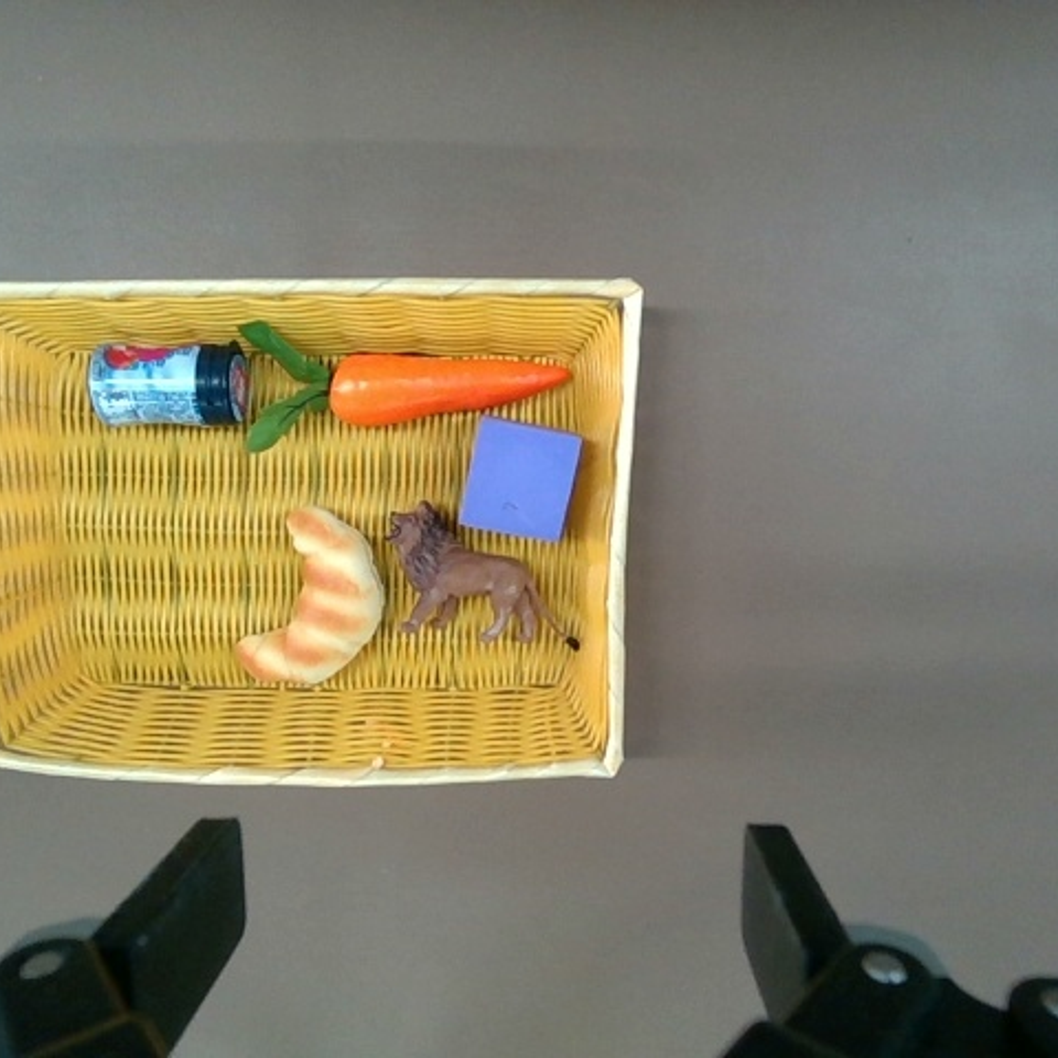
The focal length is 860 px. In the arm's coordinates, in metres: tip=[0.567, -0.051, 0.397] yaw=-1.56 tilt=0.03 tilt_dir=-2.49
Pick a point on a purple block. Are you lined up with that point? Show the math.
Purple block: at (521, 463)
Where the gripper would land: (523, 541)
Offset right in the picture ≈ 0.001 m
Offset up in the picture ≈ 0.052 m
Picture right, in the arm's axes = (cos(yaw), sin(yaw)) = (cos(-1.56), sin(-1.56)) = (0.011, -1.000)
Picture up, in the arm's axes = (-sin(yaw), cos(yaw)) = (1.000, 0.011)
Move = offset right × picture right + offset up × picture up = 0.001 × (0.011, -1.000) + 0.052 × (1.000, 0.011) = (0.052, 0.000) m
Target = tip + move = (0.567, -0.051) + (0.052, 0.000) = (0.619, -0.051) m
Distance to move = √(0.052² + 0.000²) = 0.052 m
Lined up (within 0.02 m)? 0.052 ≥ 0.02, so no
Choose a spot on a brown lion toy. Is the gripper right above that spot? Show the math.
Brown lion toy: at (444, 567)
Where the gripper would land: (523, 541)
Offset right in the picture ≈ -0.048 m
Offset up in the picture ≈ -0.012 m
Picture right, in the arm's axes = (cos(yaw), sin(yaw)) = (cos(-1.56), sin(-1.56)) = (0.011, -1.000)
Picture up, in the arm's axes = (-sin(yaw), cos(yaw)) = (1.000, 0.011)
Move = offset right × picture right + offset up × picture up = -0.048 × (0.011, -1.000) + (-0.012) × (1.000, 0.011) = (-0.013, 0.048) m
Target = tip + move = (0.567, -0.051) + (-0.013, 0.048) = (0.554, -0.003) m
Distance to move = √((-0.013)² + 0.048²) = 0.050 m
Lined up (within 0.02 m)? 0.050 ≥ 0.02, so no
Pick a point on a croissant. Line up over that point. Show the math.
Croissant: at (340, 605)
Where the gripper would land: (523, 541)
Offset right in the picture ≈ -0.111 m
Offset up in the picture ≈ -0.034 m
Picture right, in the arm's axes = (cos(yaw), sin(yaw)) = (cos(-1.56), sin(-1.56)) = (0.011, -1.000)
Picture up, in the arm's axes = (-sin(yaw), cos(yaw)) = (1.000, 0.011)
Move = offset right × picture right + offset up × picture up = -0.111 × (0.011, -1.000) + (-0.034) × (1.000, 0.011) = (-0.035, 0.111) m
Target = tip + move = (0.567, -0.051) + (-0.035, 0.111) = (0.532, 0.060) m
Distance to move = √((-0.035)² + 0.111²) = 0.116 m
Lined up to begin with (within 0.02 m)? 0.116 ≥ 0.02, so no
